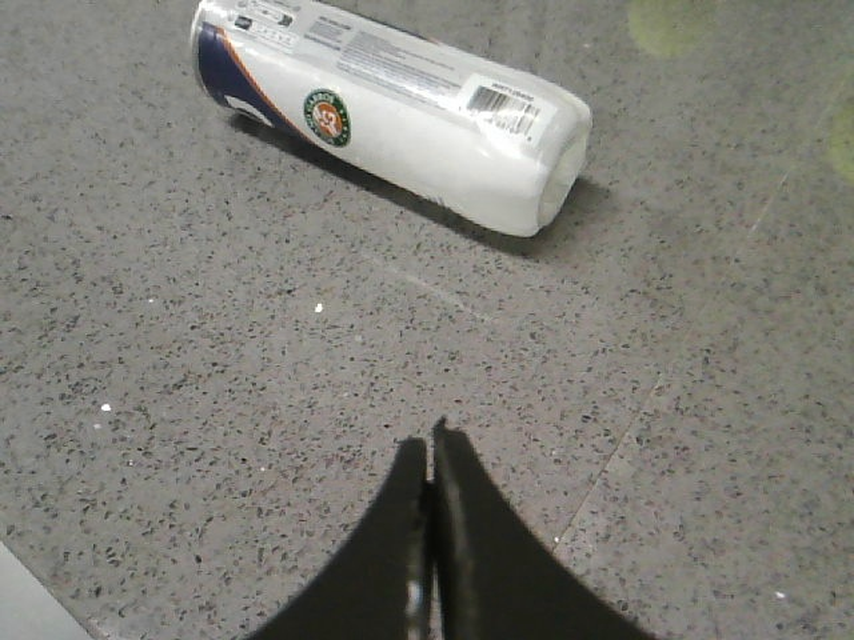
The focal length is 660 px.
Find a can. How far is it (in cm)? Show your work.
Pixel: (475, 134)
Opposite edges: (355, 164), (413, 34)
Span in the image = sqrt((413 - 355)^2 + (164 - 34)^2) = 142 px
Physical span ≈ 7.0 cm
Depth = focal length * physical span / span in the image = 660 * 7.0 / 142 = 32.5 cm
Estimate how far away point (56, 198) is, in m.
0.355
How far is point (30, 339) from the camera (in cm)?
29.8
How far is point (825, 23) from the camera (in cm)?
48.3
